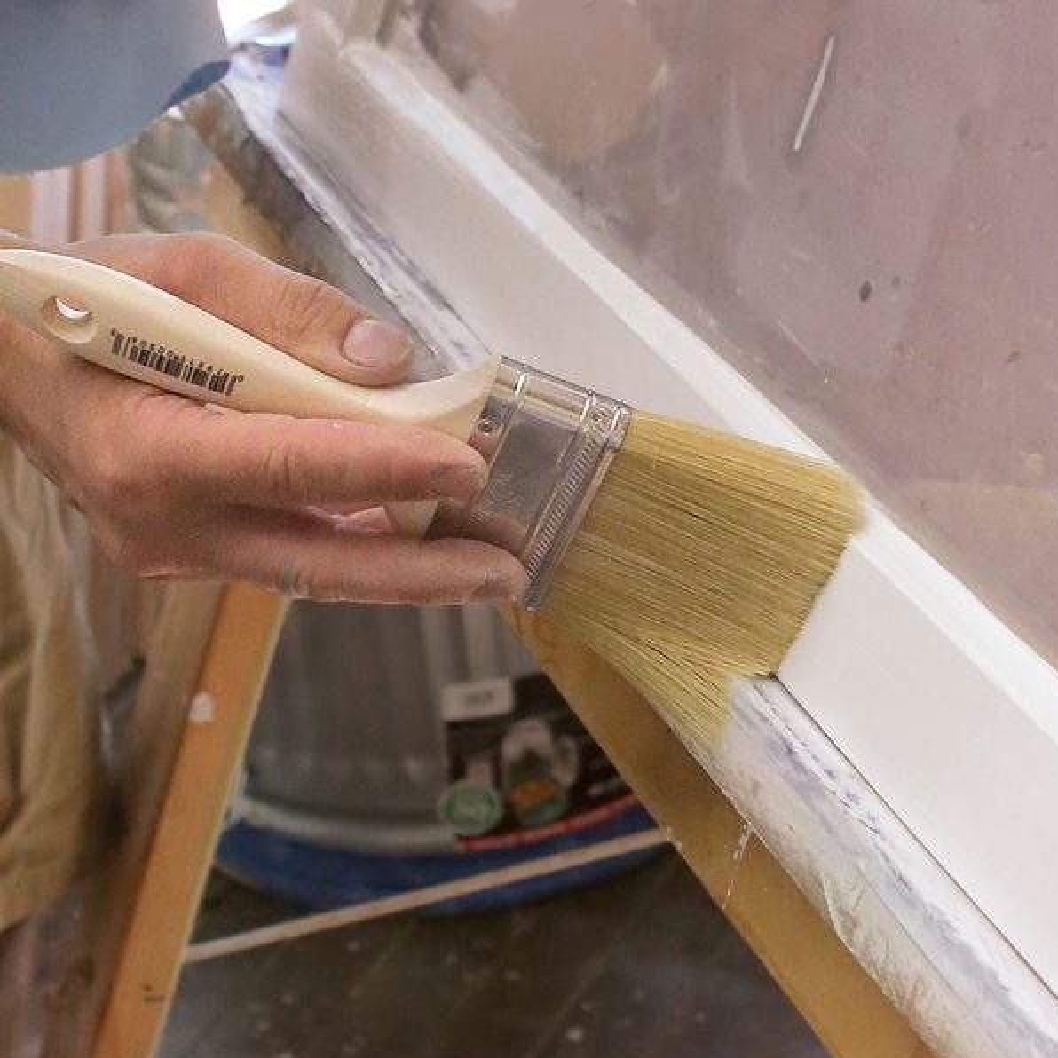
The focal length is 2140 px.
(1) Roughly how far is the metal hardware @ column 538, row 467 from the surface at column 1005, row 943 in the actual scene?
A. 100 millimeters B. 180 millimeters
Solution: B
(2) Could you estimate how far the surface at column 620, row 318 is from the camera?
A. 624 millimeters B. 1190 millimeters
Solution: A
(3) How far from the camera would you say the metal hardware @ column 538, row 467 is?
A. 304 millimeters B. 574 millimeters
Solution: B
